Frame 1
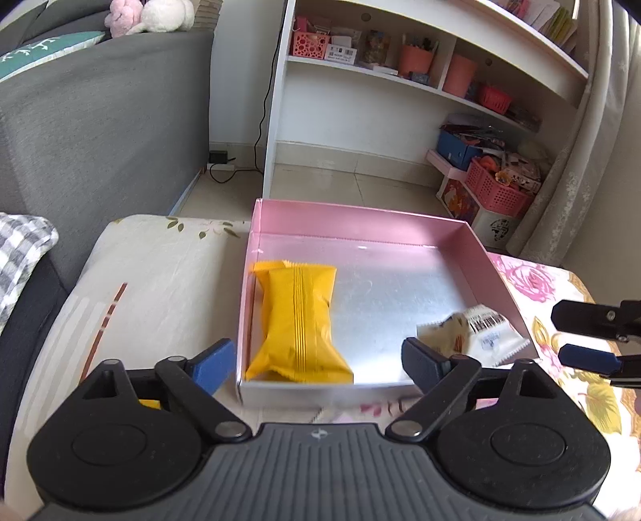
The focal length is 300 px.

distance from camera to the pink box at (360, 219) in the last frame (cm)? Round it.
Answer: 32
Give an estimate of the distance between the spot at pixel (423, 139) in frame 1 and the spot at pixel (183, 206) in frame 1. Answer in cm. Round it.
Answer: 93
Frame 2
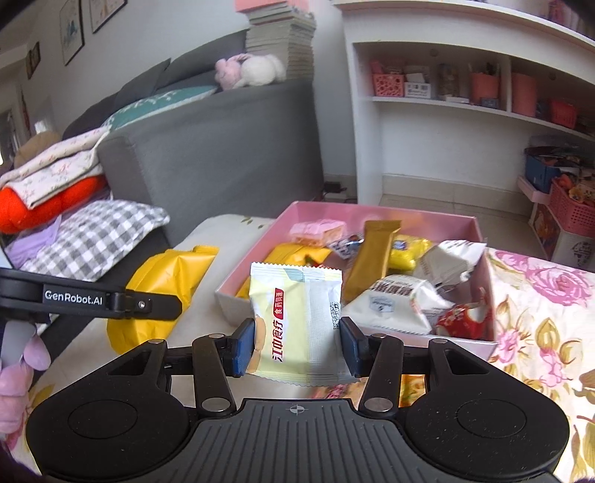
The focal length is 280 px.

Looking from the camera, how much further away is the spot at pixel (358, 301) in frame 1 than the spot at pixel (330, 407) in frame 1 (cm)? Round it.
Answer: 8
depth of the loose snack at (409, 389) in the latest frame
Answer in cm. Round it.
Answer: 18
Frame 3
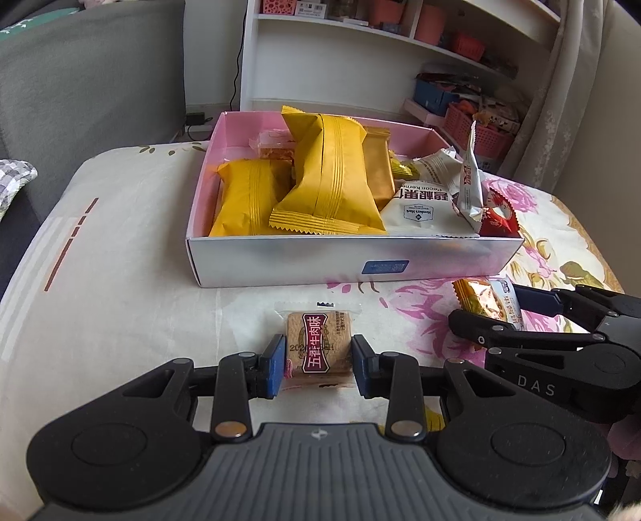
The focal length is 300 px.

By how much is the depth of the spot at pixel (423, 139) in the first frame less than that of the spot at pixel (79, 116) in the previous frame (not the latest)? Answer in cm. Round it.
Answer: 46
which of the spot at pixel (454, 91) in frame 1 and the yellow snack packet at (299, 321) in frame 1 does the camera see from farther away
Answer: spot at pixel (454, 91) in frame 1
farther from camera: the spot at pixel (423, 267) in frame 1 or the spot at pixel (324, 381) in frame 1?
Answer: spot at pixel (423, 267) in frame 1
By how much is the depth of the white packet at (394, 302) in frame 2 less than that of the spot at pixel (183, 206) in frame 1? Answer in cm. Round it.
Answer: 59
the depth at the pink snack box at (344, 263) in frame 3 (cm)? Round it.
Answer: 19
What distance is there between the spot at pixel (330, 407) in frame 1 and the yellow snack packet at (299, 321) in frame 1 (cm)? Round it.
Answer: 6
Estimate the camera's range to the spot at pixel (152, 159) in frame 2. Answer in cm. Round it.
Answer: 44
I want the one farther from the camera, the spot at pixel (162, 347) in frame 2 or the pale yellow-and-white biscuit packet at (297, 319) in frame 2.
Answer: pale yellow-and-white biscuit packet at (297, 319) in frame 2
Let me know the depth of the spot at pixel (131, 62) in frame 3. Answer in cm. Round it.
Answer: 41
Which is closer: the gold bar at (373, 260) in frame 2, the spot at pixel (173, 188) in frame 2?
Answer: gold bar at (373, 260) in frame 2
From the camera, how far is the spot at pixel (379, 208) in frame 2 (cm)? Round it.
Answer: 34
